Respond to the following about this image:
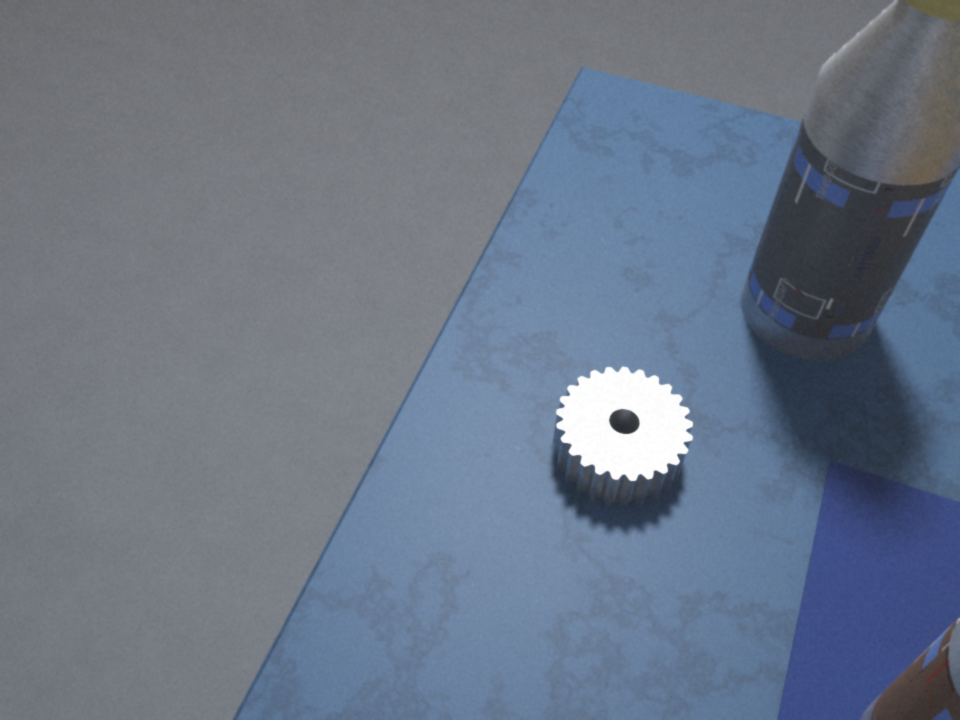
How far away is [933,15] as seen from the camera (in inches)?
12.53

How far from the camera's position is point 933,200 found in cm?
36.6

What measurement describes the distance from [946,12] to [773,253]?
12.1 centimetres

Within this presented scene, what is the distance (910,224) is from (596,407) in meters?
0.138

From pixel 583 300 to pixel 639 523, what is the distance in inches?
4.59

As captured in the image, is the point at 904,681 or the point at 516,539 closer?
the point at 904,681

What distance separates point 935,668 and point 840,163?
178 millimetres

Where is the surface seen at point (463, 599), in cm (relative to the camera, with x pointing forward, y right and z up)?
(36.4, -0.6, -8.9)

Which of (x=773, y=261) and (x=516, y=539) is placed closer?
(x=516, y=539)

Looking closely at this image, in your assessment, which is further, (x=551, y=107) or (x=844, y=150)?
(x=551, y=107)

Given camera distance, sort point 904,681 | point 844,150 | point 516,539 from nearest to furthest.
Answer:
point 904,681, point 844,150, point 516,539

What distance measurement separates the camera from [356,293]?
1.632 meters

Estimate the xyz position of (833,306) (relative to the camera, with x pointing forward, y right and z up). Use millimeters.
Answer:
(408, 147, 22)

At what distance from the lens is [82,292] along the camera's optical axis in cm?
162.0

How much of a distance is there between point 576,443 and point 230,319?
129.2cm

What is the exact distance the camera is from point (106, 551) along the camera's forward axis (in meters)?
1.338

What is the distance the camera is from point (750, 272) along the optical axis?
1.450ft

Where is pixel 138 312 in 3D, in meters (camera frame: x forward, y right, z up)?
(1.597, -0.556, 0.077)

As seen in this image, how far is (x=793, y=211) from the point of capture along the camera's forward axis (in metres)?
0.390

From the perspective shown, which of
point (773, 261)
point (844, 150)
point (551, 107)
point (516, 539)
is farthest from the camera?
point (551, 107)

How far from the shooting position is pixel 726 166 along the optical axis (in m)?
0.514

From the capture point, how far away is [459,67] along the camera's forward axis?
2013 mm

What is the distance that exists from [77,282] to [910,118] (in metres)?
1.534
